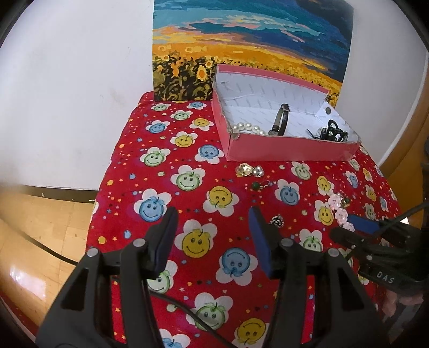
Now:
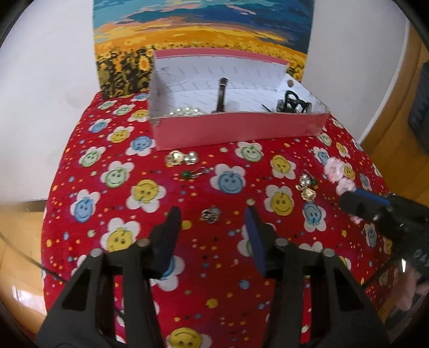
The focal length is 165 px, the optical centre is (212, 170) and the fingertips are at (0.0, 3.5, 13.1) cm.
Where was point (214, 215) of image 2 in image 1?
[279, 222]
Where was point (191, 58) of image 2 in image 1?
[249, 77]
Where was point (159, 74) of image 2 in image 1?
[218, 86]
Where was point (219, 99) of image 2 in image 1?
[282, 123]
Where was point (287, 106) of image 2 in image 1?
[328, 134]
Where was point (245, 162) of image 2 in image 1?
[299, 180]
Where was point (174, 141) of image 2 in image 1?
[244, 154]
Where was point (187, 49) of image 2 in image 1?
[247, 68]
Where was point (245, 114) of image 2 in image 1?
[303, 140]
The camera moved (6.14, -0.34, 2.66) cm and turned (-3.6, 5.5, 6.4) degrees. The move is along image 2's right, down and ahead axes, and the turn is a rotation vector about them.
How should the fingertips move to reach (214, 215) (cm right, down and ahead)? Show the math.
Same point in image 1: (279, 222)
Lens distortion: too large to triangulate
Estimated depth: about 14.9 cm
Right of the camera: about 0.3 cm
Down from the camera: about 4.2 cm
From the fingertips = (right, down, depth) - fingertips = (0.3, 4.2, 14.9) - (0.0, 3.5, 13.1) = (0.3, 0.7, 1.8) cm
Between the fingers? no
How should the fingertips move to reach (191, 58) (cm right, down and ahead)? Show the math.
Same point in image 1: (249, 77)
Lens distortion: too large to triangulate
Estimated depth: about 24.2 cm
Right of the camera: about -3.7 cm
Down from the camera: about -19.9 cm
From the fingertips = (right, down, depth) - fingertips = (-3.7, -19.9, 24.2) - (0.0, 3.5, 13.1) = (-3.7, -23.4, 11.1) cm
Between the fingers? no
